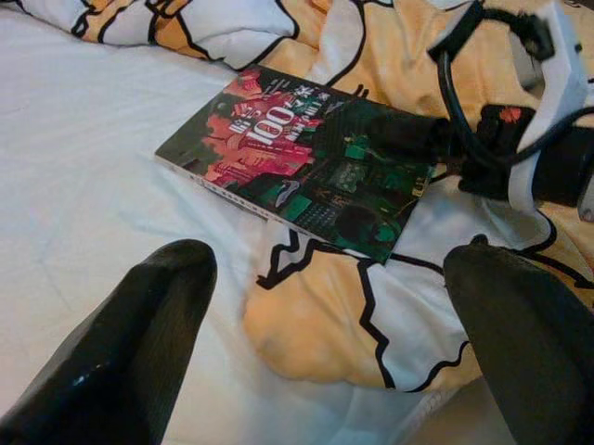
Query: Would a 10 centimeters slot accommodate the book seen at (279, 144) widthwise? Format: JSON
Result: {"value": false}
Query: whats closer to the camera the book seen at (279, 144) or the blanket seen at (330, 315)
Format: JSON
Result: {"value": "blanket"}
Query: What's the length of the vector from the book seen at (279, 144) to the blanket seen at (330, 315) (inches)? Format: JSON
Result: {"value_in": 5.8}
